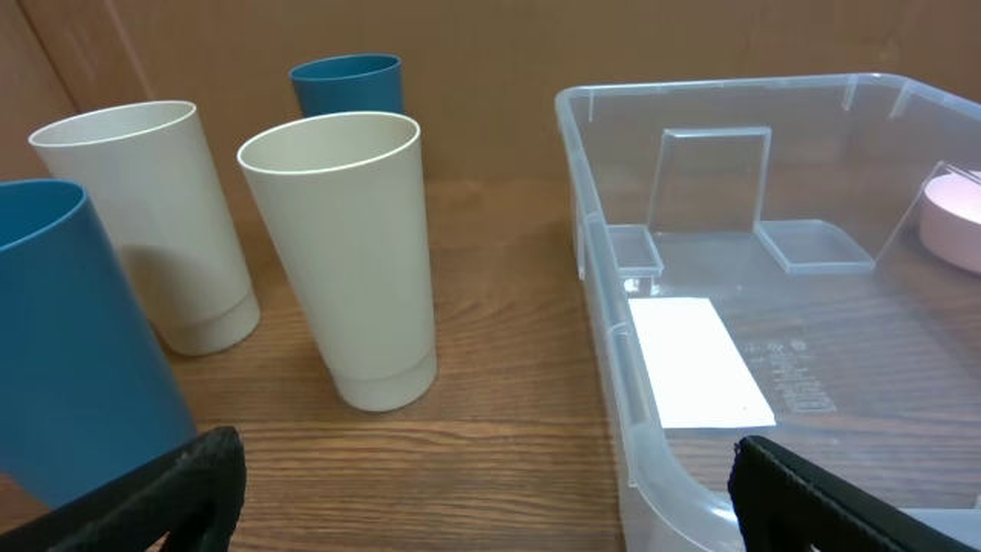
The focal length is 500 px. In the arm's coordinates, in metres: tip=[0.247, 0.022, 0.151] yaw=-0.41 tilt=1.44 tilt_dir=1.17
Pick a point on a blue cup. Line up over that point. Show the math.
Blue cup: pixel (94, 408)
Spot straight below the gripper: below the image
Gap right in the image: about -0.180 m
Gap up in the image: about 0.089 m
Image right, in the arm's axes = (cos(yaw), sin(yaw)) = (cos(-0.41), sin(-0.41)) = (0.917, -0.399)
Image up, in the arm's axes = (-sin(yaw), cos(yaw)) = (0.399, 0.917)
Move = gap right * image right + gap up * image up = -0.180 * (0.917, -0.399) + 0.089 * (0.399, 0.917) = (-0.130, 0.153) m
Target = tip + move = (0.247, 0.022) + (-0.130, 0.153) = (0.117, 0.175) m
Length of the move = sqrt((-0.130)^2 + 0.153^2) = 0.201 m
Lined up already (within 0.02 m)? 0.201 >= 0.02, so no
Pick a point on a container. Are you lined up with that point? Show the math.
Container: pixel (751, 178)
Spot straight below the gripper: below the image
Gap right in the image: about 0.220 m
Gap up in the image: about 0.345 m
Image right, in the arm's axes = (cos(yaw), sin(yaw)) = (cos(-0.41), sin(-0.41)) = (0.917, -0.399)
Image up, in the arm's axes = (-sin(yaw), cos(yaw)) = (0.399, 0.917)
Move = gap right * image right + gap up * image up = 0.220 * (0.917, -0.399) + 0.345 * (0.399, 0.917) = (0.339, 0.229) m
Target = tip + move = (0.247, 0.022) + (0.339, 0.229) = (0.586, 0.251) m
Length of the move = sqrt(0.339^2 + 0.229^2) = 0.409 m
Lined up (within 0.02 m)? 0.409 >= 0.02, so no
